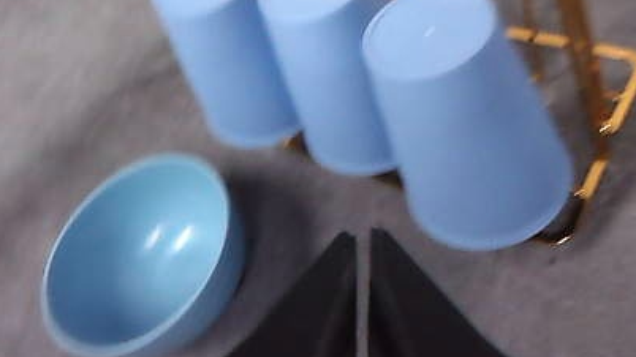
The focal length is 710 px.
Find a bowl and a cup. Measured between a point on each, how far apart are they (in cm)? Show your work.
Bowl: pixel (144, 267), depth ≈ 44.7 cm
Cup: pixel (484, 165), depth ≈ 30.0 cm
Offset across the image ≈ 20.3 cm
Depth offset = 44.7 - 30.0 = 14.7 cm
Straight-line distance = √(offset across the image² + depth offset²) = √(20.3² + 14.7²) = 25.1 cm
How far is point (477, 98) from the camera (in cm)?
28.1
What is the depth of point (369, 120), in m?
0.362
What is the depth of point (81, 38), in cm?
66.6
